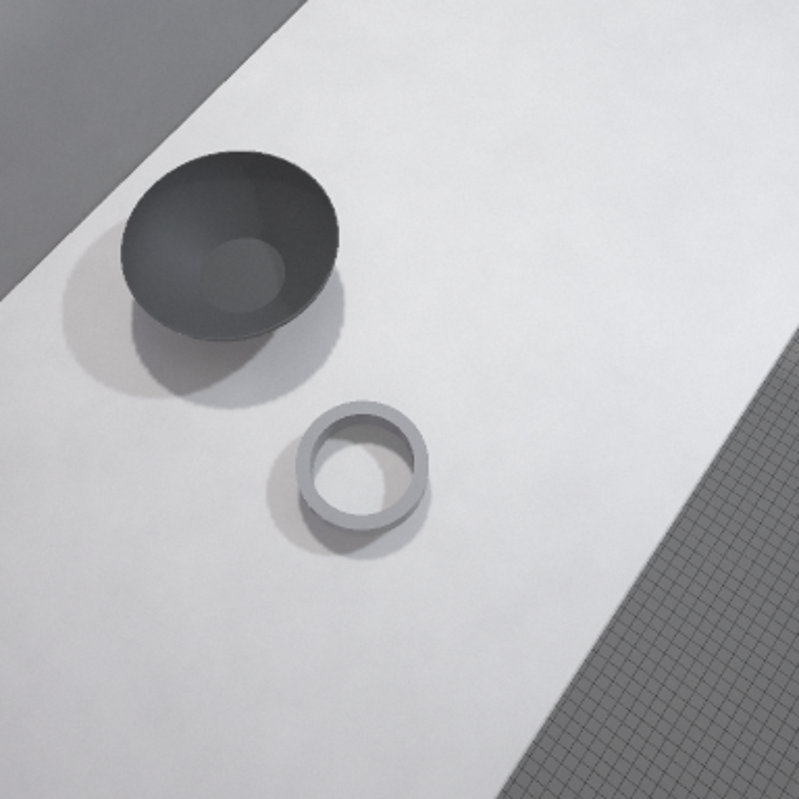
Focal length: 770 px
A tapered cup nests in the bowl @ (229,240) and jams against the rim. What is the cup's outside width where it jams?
167 millimeters
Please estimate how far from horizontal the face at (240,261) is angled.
0°
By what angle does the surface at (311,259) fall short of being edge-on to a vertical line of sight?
49°
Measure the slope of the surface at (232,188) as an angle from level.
46°
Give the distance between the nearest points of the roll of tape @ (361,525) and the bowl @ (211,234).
71 millimeters
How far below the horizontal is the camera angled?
69°
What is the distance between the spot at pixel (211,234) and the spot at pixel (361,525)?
284 millimeters
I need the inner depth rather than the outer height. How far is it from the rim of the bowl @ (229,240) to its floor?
52 millimeters
